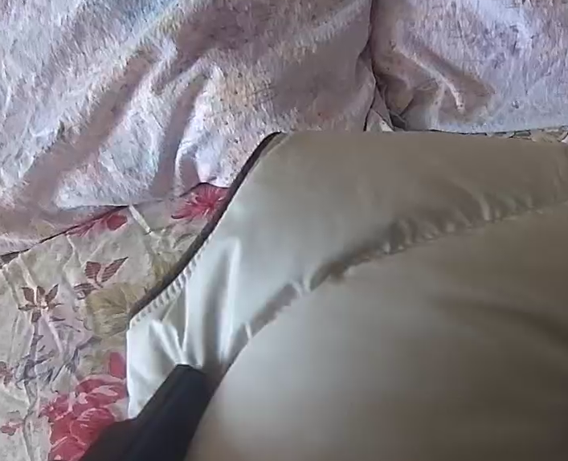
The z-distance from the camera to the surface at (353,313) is 10.1 cm.
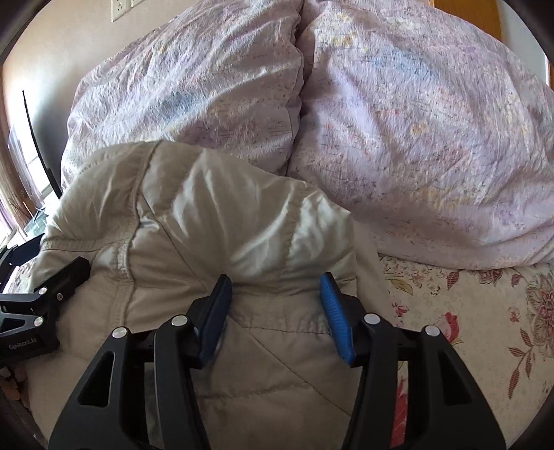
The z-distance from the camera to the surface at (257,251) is 11.6 cm.
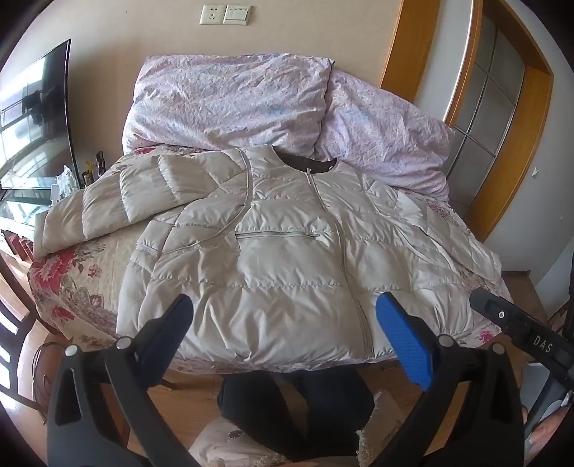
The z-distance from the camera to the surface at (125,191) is 34.6 cm.
